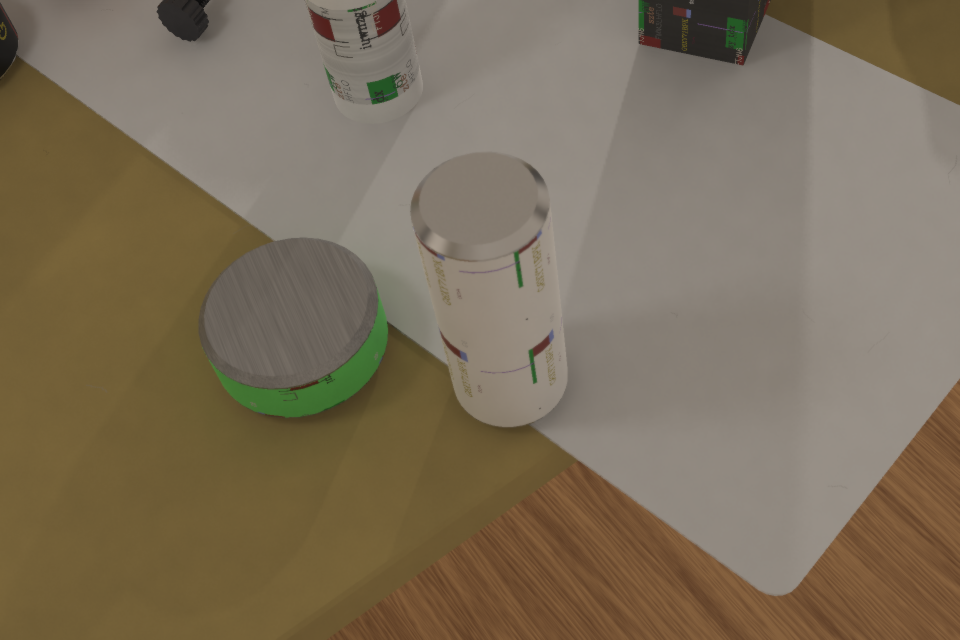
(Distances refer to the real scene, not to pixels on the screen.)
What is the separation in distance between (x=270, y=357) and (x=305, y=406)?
2.9 cm

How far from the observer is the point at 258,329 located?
560mm

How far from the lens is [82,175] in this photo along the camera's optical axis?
679 millimetres

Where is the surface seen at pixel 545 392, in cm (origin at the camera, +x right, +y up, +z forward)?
(2.9, -3.2, 53.8)

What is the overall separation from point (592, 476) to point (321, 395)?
88.2 centimetres

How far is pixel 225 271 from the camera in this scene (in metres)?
0.58

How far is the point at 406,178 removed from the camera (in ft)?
2.13

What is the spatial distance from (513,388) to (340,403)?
0.09 m

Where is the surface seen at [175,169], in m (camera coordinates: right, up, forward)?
(-0.167, 0.083, 0.672)

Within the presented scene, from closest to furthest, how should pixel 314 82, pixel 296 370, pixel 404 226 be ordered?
pixel 296 370 → pixel 404 226 → pixel 314 82

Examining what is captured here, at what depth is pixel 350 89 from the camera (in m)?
0.65

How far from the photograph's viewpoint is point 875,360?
1.819 feet

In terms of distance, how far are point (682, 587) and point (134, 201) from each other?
84.5 cm

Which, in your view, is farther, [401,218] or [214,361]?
[401,218]

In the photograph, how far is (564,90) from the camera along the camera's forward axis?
2.201 feet

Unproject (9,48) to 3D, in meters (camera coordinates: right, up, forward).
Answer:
(-0.278, 0.161, 0.725)

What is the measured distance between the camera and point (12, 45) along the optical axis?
2.390 feet

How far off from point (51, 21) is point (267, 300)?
0.30 m

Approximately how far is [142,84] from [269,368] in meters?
0.25

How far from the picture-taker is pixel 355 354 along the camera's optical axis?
55.2 cm

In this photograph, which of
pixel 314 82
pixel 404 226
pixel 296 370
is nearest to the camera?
pixel 296 370
